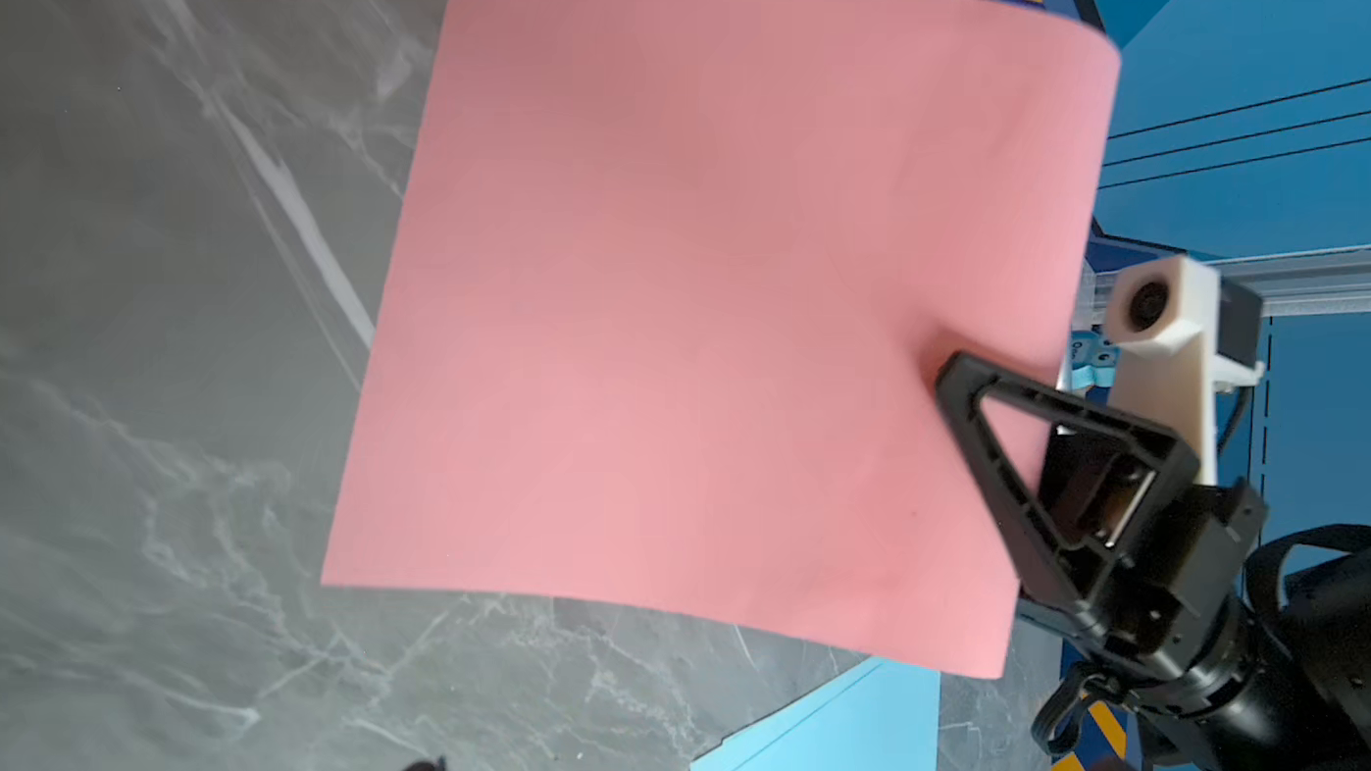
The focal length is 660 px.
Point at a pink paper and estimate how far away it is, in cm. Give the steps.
Pixel: (756, 166)
Opposite edges: (404, 206), (1065, 338)
Apparent span = sqrt((1065 - 404)**2 + (338 - 206)**2) = 674 px
Physical span ~ 20.6 cm
Distance from the camera = focal length * physical span / apparent span = 660 * 20.6 / 674 = 20.2 cm
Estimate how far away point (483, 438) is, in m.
0.195
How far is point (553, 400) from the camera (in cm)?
20.6
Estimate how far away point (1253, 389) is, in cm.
67.0
